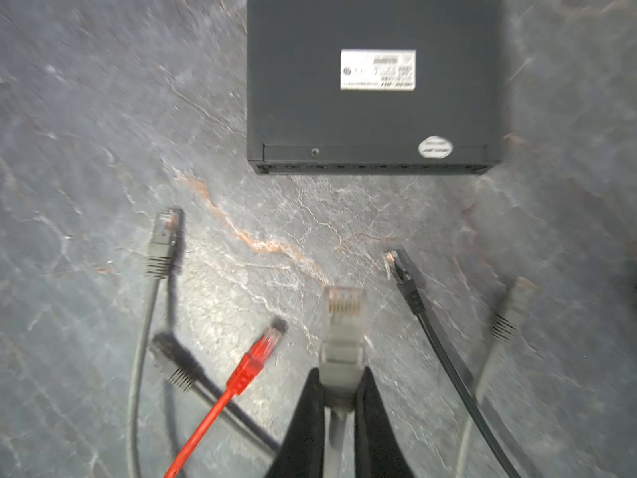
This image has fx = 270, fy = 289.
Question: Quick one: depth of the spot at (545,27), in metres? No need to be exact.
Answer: approximately 0.18 metres

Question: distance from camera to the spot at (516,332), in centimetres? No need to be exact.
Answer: approximately 19 centimetres

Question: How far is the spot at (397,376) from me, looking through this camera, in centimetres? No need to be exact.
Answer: approximately 19 centimetres

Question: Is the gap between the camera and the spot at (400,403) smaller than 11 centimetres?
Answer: no

